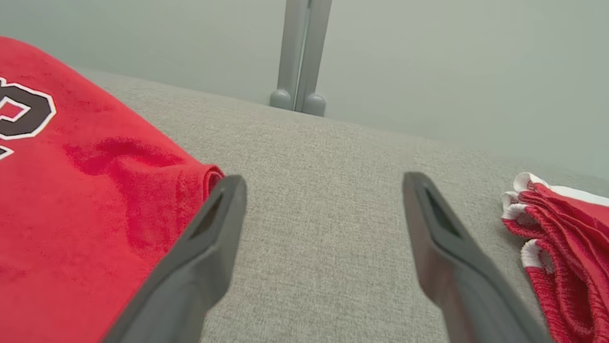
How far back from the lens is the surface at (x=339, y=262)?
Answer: The surface at (x=339, y=262) has a depth from the camera of 240 mm.
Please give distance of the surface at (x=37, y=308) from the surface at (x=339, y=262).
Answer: The vector from the surface at (x=37, y=308) to the surface at (x=339, y=262) has a length of 153 mm.
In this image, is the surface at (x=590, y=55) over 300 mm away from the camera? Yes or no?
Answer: Yes.
